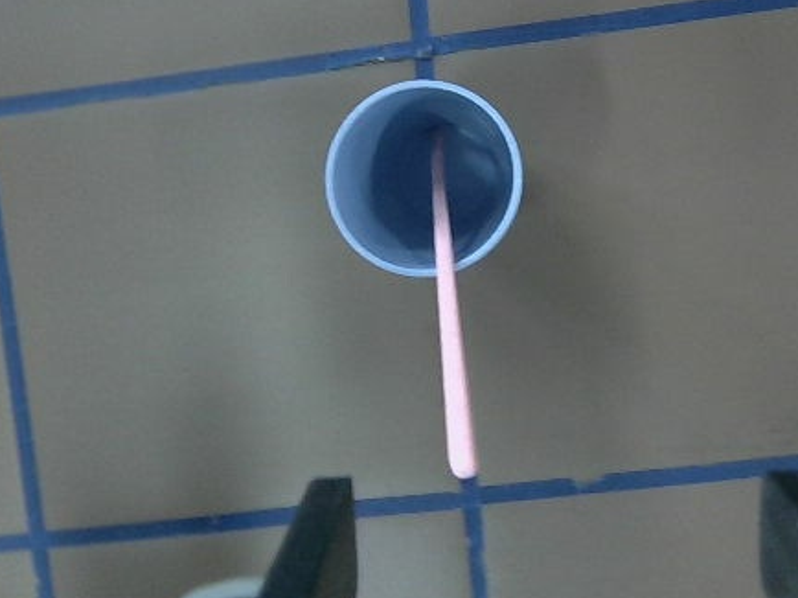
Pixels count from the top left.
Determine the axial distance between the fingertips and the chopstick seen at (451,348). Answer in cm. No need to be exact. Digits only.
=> 18
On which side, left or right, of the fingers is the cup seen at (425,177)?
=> left
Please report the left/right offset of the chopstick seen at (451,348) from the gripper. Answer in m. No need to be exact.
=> left 0.03
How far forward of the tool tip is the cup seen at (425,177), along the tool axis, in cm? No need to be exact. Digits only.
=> 29
